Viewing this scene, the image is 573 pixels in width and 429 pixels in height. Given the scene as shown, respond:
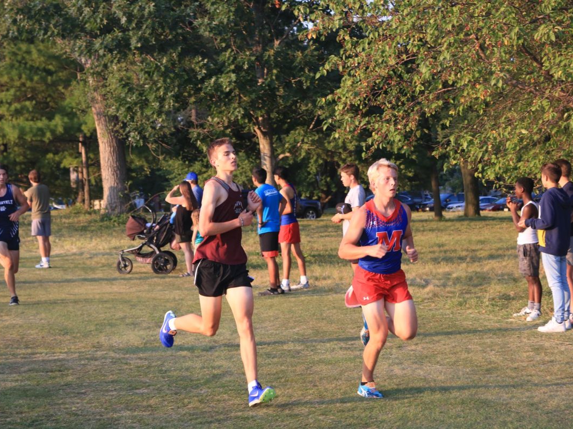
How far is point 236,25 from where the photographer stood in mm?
17507

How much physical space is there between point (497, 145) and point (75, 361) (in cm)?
785

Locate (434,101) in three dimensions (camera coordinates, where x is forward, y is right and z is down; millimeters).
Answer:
(12895, 2426, -1866)

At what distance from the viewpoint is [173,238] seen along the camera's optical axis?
15.6 metres

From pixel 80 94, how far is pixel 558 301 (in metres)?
29.4

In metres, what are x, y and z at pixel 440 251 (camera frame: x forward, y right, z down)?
(20.31, 3.99, 0.95)

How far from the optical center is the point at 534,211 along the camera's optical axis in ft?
30.2

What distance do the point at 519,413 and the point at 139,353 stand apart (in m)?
4.03

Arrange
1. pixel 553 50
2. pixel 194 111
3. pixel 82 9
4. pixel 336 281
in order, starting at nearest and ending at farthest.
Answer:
pixel 553 50 < pixel 336 281 < pixel 82 9 < pixel 194 111

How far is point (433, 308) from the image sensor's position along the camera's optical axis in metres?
10.9

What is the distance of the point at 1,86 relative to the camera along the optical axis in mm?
37581

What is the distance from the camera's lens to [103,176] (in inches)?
1308

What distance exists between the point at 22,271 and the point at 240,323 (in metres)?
11.7

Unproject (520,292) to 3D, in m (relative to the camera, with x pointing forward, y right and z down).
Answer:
(12.08, 3.60, 1.20)

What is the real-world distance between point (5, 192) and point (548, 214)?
7.88 m

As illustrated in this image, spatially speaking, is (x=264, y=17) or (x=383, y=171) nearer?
(x=383, y=171)

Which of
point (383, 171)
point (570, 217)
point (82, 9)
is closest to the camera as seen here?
point (383, 171)

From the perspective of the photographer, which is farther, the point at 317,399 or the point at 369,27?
the point at 369,27

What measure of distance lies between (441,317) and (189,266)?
6193mm

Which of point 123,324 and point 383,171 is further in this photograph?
point 123,324

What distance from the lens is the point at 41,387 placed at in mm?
6699

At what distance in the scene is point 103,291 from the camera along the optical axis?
13.3m

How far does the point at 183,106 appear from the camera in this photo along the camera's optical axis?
18840mm
